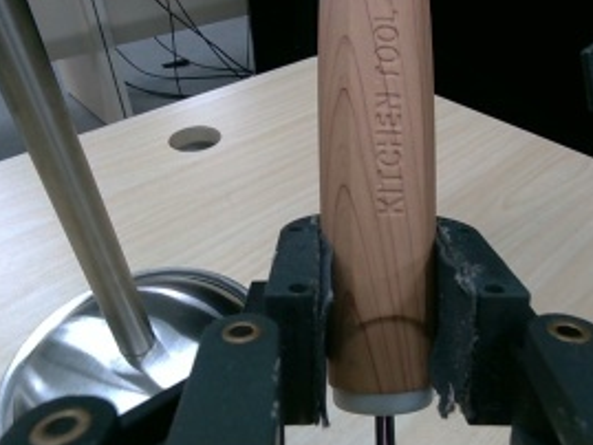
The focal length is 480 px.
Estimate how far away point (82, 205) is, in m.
0.188
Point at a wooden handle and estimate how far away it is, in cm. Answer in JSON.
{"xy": [373, 23], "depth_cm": 8.1}
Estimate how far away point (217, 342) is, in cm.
6.2
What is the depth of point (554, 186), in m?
0.423
